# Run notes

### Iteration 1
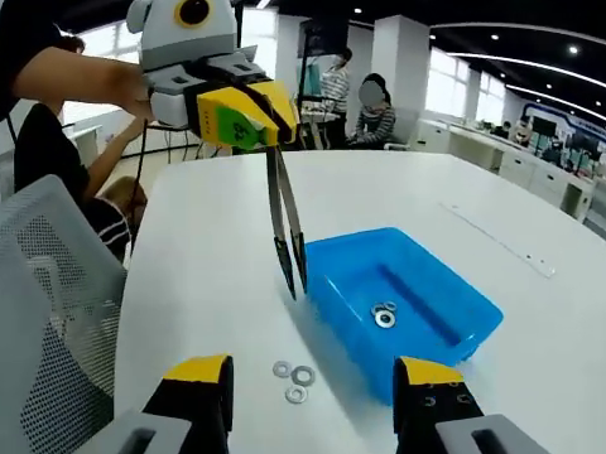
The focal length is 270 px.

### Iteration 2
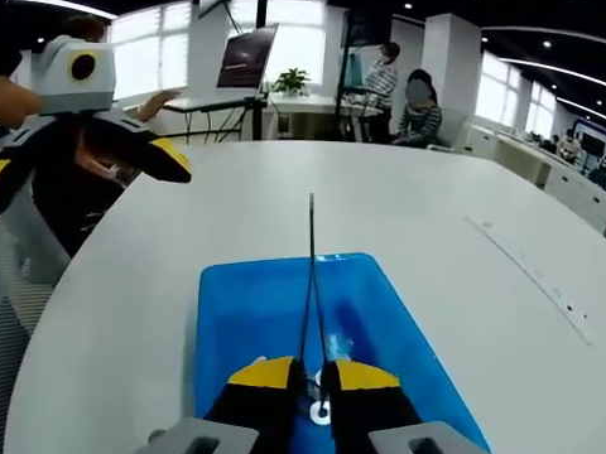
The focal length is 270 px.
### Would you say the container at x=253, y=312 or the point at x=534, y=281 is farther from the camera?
point at x=534, y=281

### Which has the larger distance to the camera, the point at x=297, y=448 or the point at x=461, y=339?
point at x=461, y=339

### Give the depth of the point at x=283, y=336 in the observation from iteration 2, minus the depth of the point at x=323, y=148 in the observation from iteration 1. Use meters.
-2.318

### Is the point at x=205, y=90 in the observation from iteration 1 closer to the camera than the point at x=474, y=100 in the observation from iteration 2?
Yes.

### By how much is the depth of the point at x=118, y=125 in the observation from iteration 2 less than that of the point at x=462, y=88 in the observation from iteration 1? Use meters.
4.406

